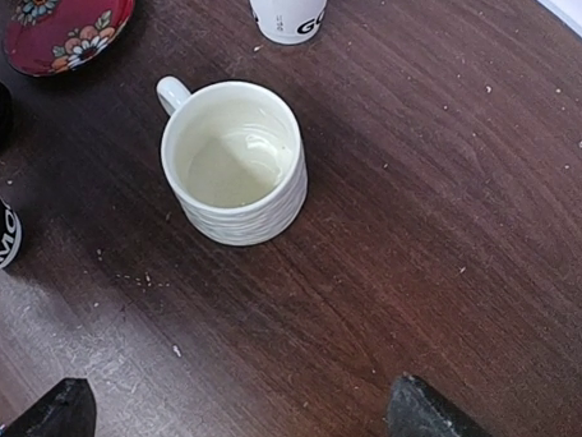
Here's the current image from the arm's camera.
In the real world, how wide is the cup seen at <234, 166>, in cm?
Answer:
8.9
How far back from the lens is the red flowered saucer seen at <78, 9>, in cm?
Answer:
43.2
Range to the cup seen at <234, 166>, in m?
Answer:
0.337
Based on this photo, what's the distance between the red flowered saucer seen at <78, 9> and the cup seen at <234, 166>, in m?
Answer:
0.262
